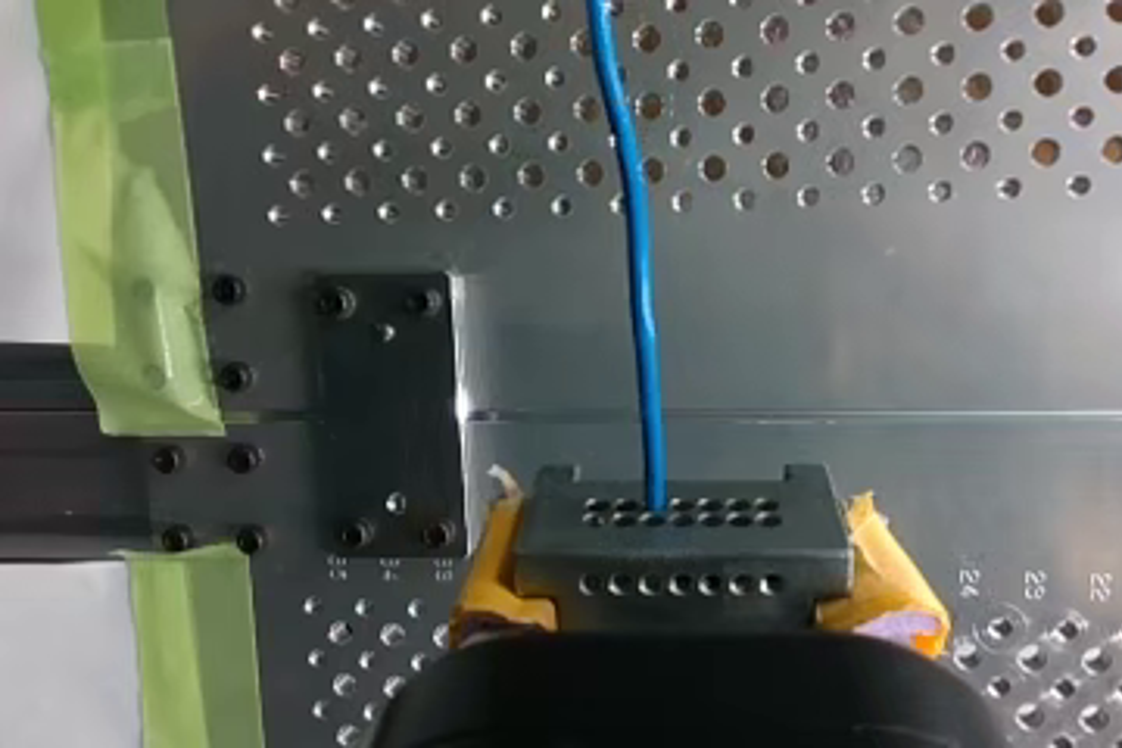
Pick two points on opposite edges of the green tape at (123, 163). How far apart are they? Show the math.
True size ≈ 4.9 cm
Edge pixels: (59, 226), (192, 208)
Size in pixels = √((192 - 59)² + (226 - 208)²) = 134 px
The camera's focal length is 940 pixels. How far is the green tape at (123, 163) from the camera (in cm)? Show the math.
Distance from the camera = focal length · true size / size in pixels = 940 · 4.9 / 134 = 34.4 cm
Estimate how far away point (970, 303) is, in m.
0.293
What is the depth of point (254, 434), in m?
0.337
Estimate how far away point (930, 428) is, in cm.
30.0
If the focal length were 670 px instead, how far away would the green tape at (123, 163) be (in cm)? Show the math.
Distance from the camera = focal length · true size / size in pixels = 670 · 4.9 / 134 = 24.5 cm
